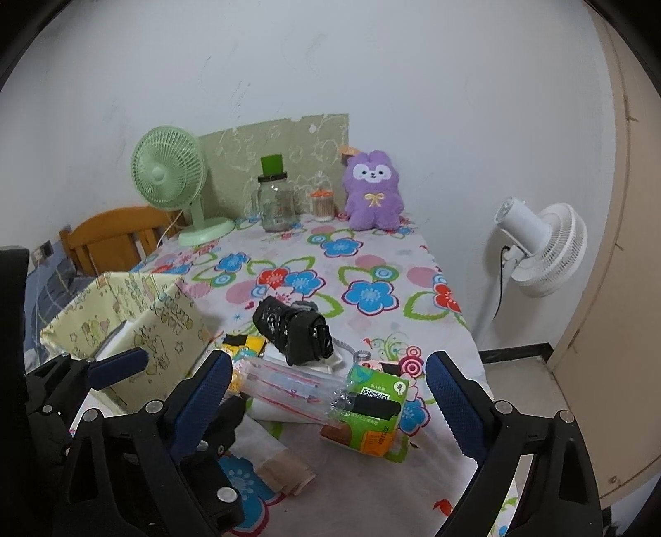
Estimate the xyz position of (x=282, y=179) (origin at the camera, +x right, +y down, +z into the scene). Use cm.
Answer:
(-10.6, -24.3, 55.7)

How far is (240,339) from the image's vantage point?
0.888 feet

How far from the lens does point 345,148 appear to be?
0.607 meters

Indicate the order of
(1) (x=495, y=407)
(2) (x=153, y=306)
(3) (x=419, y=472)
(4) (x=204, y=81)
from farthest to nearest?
(4) (x=204, y=81) > (2) (x=153, y=306) > (3) (x=419, y=472) > (1) (x=495, y=407)

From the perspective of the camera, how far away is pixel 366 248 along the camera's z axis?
0.496 m

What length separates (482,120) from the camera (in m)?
0.512

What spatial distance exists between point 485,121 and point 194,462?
33.55 inches

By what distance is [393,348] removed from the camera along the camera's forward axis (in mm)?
278

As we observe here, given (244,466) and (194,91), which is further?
(194,91)

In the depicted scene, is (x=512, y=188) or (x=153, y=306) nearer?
(x=153, y=306)

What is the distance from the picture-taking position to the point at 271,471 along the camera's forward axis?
0.510ft

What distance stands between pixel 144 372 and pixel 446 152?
2.577 ft

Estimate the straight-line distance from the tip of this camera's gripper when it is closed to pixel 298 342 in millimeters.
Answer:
91

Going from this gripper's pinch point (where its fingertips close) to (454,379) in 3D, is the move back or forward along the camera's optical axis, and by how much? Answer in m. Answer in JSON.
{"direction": "back", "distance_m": 0.045}

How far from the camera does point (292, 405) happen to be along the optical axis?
187mm

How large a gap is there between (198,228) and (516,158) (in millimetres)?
969

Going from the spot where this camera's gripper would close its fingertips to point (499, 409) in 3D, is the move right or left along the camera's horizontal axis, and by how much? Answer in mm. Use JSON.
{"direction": "right", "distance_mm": 54}

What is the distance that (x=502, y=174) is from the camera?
0.587 metres

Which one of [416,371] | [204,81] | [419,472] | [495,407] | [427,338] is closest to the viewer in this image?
[495,407]

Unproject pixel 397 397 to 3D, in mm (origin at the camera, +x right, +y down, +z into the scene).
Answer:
(57, 95, 190)

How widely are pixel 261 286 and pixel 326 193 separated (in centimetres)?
30.4

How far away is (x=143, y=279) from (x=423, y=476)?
37.4 cm

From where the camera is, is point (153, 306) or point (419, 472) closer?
point (419, 472)

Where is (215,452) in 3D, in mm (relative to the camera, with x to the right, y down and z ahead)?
(-50, 75, 86)

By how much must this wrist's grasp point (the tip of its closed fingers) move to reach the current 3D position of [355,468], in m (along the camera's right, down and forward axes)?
(0.021, 0.114, 0.037)

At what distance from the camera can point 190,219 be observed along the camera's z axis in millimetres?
769

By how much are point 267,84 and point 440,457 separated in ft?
2.695
